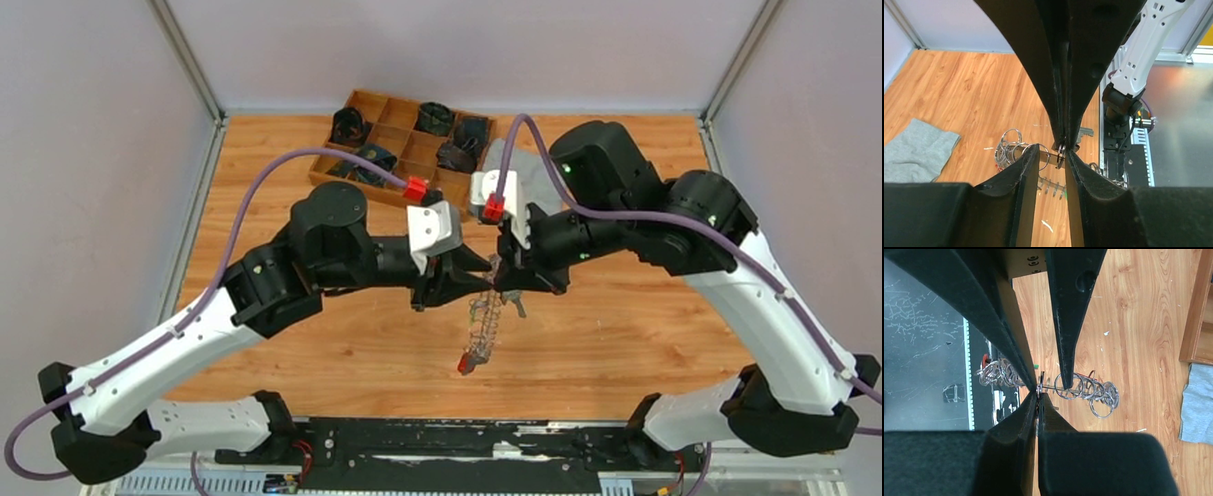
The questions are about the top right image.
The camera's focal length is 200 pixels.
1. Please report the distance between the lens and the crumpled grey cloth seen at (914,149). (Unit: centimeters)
About 52.5 centimeters
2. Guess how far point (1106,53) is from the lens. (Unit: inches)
About 3.1 inches
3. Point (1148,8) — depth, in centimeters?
About 31.9 centimeters
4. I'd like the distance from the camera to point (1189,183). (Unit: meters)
About 0.474 meters
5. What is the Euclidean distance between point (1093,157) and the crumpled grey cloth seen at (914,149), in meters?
About 0.470 meters
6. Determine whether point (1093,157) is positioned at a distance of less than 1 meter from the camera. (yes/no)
Yes
